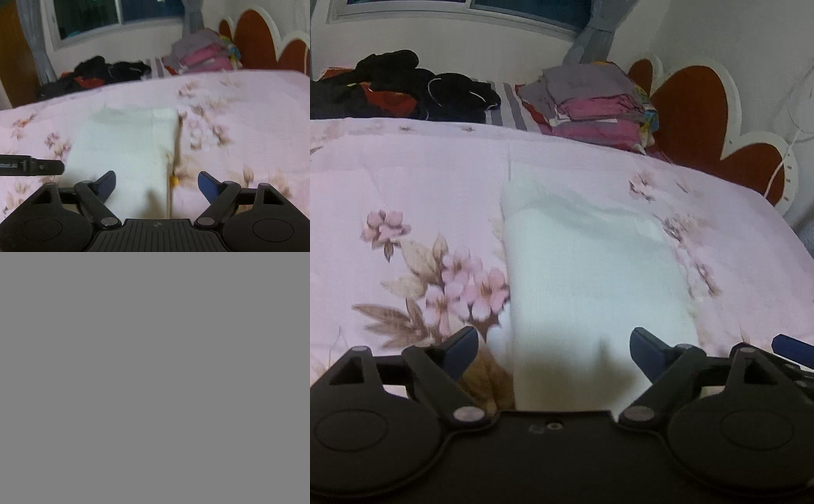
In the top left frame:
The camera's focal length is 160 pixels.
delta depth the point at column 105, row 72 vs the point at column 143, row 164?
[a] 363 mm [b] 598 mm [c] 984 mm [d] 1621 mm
c
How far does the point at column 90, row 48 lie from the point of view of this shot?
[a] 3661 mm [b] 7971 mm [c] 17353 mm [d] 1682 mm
d
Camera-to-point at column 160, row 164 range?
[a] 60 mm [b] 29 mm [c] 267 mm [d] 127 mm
c
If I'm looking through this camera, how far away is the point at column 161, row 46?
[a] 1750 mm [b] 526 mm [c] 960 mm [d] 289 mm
a
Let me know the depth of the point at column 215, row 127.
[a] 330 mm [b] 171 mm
a
